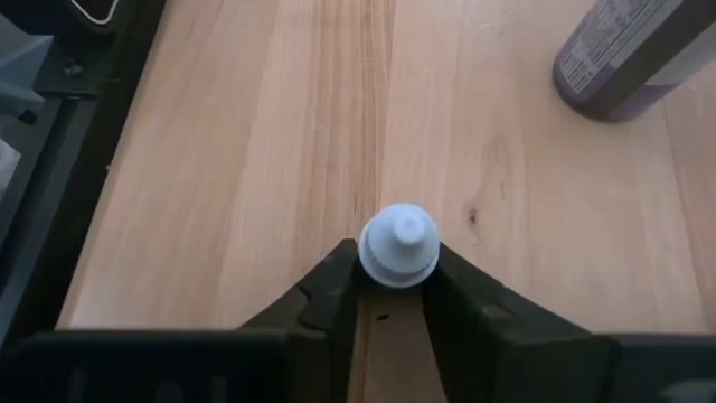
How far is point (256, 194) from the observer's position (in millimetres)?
108

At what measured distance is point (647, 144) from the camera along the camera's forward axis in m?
0.108

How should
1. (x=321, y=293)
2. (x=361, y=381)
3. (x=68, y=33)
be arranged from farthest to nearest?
(x=68, y=33)
(x=361, y=381)
(x=321, y=293)

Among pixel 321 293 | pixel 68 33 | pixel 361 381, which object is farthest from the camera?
pixel 68 33

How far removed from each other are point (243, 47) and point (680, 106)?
5.59 inches

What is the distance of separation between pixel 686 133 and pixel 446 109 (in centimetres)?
7.3

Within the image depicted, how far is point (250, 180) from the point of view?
10.9cm

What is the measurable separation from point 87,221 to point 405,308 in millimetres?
98

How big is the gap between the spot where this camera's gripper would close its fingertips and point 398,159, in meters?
0.031

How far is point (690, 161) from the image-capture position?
0.350ft

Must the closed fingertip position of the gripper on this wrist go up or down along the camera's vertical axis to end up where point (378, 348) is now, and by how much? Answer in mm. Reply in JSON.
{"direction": "down", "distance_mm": 21}

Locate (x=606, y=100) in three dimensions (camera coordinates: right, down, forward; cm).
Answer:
(7.4, -3.0, 10.6)

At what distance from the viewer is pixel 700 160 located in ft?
0.350

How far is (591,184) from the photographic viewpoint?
106 mm

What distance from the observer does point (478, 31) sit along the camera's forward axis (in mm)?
121

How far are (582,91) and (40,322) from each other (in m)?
0.170

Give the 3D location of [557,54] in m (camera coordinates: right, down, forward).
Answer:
(0.065, -0.047, 0.116)

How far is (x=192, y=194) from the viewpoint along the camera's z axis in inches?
4.28

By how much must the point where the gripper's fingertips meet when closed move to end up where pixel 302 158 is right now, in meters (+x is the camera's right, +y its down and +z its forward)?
(-0.027, -0.031, 0.002)

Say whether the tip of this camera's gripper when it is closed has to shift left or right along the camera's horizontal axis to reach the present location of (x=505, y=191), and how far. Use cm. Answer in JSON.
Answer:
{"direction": "right", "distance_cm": 3.3}

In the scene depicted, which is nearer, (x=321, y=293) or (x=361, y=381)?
(x=321, y=293)

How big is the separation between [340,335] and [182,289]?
0.187ft

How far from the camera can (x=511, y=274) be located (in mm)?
100

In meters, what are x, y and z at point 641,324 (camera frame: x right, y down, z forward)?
(0.076, 0.033, 0.095)

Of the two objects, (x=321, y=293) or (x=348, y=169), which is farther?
(x=348, y=169)
